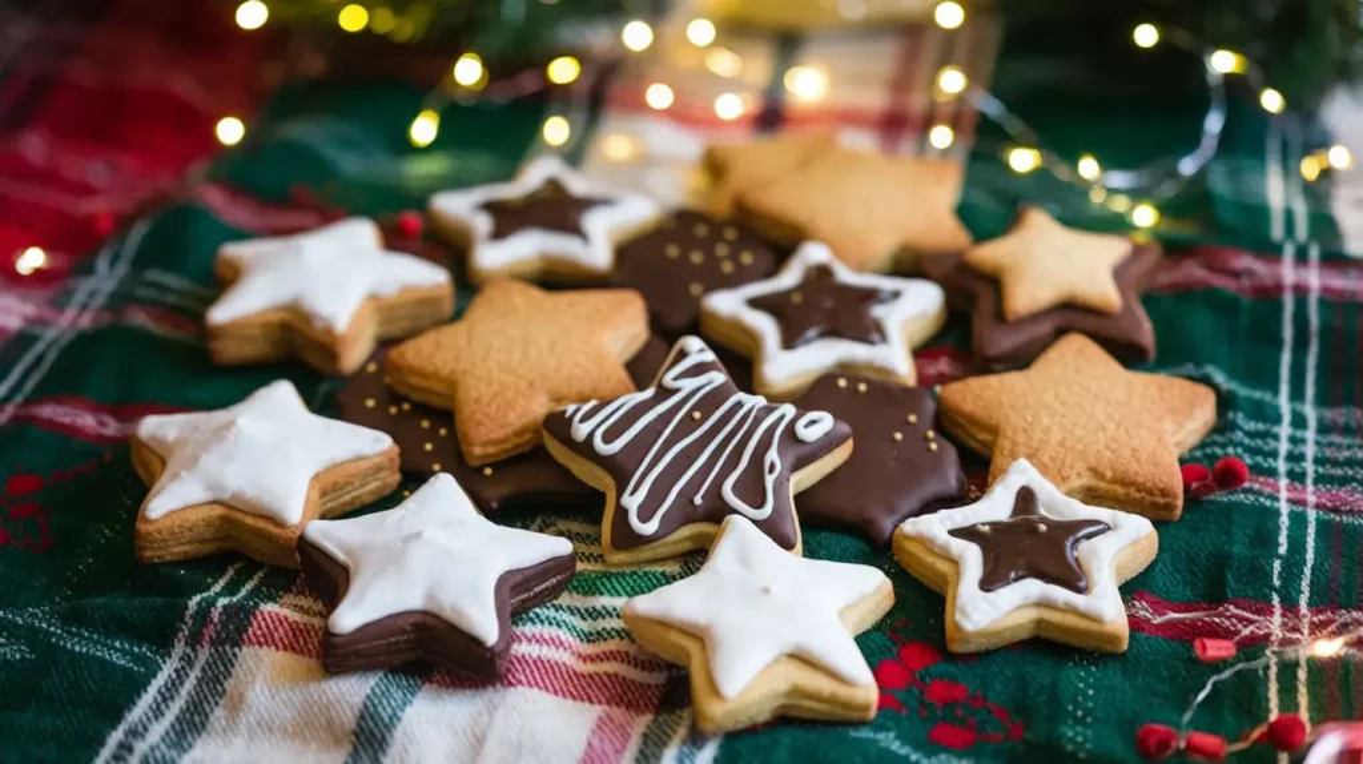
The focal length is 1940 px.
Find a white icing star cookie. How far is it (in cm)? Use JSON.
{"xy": [431, 576], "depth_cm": 44.4}
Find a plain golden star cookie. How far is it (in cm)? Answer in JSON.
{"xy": [1085, 426], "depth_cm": 49.1}
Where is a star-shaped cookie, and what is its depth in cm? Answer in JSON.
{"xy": [694, 457], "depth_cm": 47.8}
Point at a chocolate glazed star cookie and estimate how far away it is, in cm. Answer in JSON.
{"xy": [443, 442], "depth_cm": 49.8}
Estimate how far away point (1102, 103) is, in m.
0.633
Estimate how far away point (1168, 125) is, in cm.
61.8
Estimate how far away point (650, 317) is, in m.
0.541
